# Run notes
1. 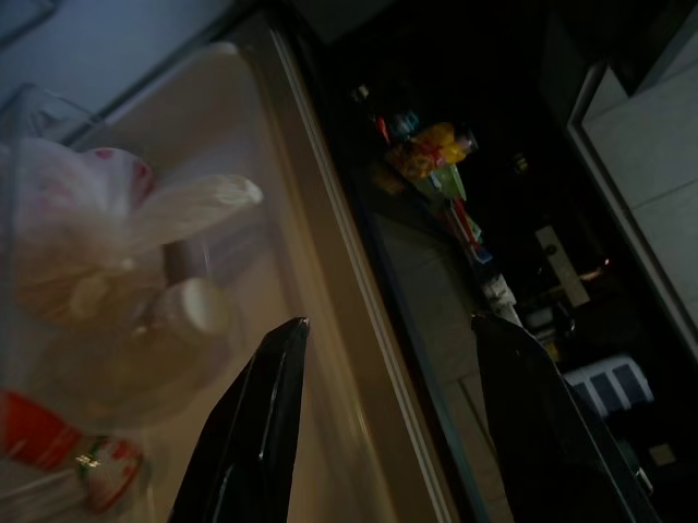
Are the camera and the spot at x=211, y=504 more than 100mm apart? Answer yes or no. No.
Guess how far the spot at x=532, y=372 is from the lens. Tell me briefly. The depth of the spot at x=532, y=372 is 81mm.
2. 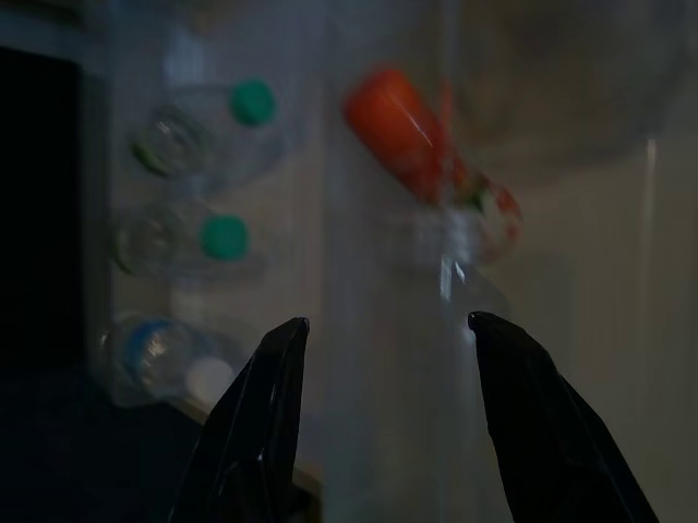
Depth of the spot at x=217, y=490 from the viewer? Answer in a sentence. Relative to the camera, the spot at x=217, y=490 sits at a depth of 63mm.
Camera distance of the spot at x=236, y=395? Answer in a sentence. Along the camera's viewing axis, the spot at x=236, y=395 is 78mm out.
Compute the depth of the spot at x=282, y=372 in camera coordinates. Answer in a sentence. In this image, the depth of the spot at x=282, y=372 is roughly 83mm.
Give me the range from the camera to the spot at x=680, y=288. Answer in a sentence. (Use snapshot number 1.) The estimated depth of the spot at x=680, y=288 from the camera is 975mm.
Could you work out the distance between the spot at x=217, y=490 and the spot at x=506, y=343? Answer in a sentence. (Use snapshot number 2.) The actual distance between the spot at x=217, y=490 and the spot at x=506, y=343 is close to 59mm.
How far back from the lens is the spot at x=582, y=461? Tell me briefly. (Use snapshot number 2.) The spot at x=582, y=461 appears at a camera distance of 66mm.
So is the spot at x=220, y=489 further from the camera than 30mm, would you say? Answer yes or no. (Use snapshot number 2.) Yes.
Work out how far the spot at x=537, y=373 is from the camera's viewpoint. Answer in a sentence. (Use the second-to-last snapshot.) The estimated depth of the spot at x=537, y=373 from the camera is 80mm.
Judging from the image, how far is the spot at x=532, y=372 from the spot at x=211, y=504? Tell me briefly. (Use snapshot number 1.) The spot at x=532, y=372 and the spot at x=211, y=504 are 58mm apart.
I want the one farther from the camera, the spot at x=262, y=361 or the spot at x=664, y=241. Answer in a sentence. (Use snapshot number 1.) Of the spot at x=262, y=361 and the spot at x=664, y=241, the one sitting further away is the spot at x=664, y=241.
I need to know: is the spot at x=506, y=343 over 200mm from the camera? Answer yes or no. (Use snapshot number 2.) No.
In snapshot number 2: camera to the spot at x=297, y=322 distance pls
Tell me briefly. The spot at x=297, y=322 lies at roughly 103mm from the camera.
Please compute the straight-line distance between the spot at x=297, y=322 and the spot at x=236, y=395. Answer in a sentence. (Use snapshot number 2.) The direct distance between the spot at x=297, y=322 and the spot at x=236, y=395 works out to 28mm.
